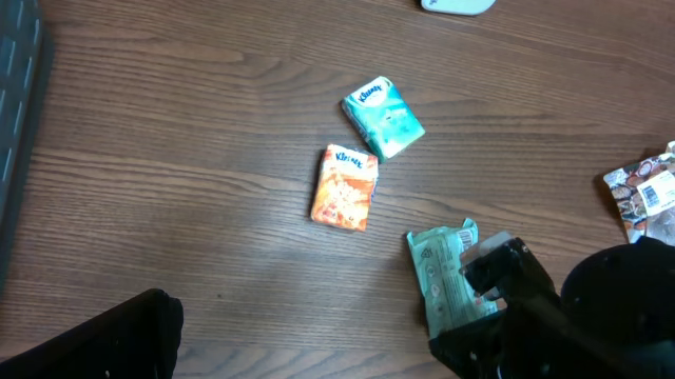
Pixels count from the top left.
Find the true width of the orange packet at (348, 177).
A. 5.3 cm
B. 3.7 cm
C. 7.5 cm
A
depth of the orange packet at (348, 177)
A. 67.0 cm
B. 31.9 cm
B
